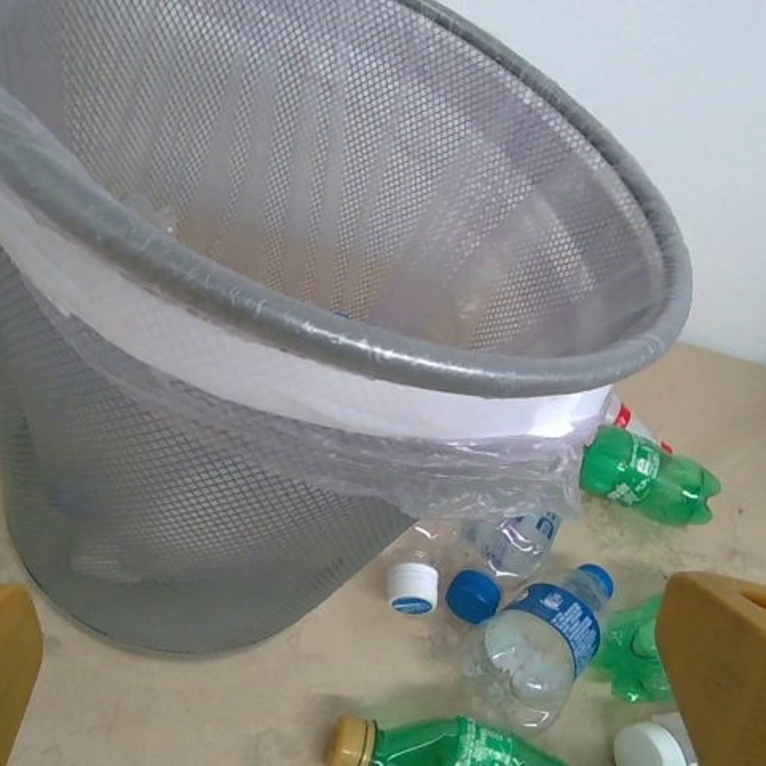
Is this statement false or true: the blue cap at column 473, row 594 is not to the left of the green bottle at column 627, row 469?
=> False.
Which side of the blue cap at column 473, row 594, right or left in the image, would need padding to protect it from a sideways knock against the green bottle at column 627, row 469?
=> Right.
